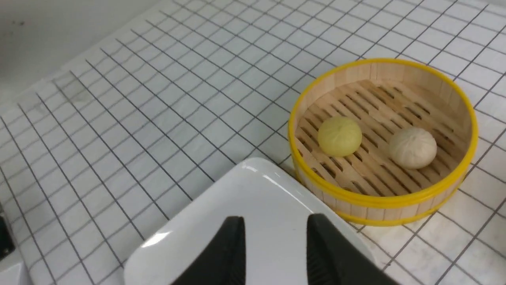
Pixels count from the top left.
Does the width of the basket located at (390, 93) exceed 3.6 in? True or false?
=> True.
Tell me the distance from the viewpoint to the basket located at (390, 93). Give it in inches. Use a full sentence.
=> From the lens, the basket located at (390, 93) is about 20.3 in away.
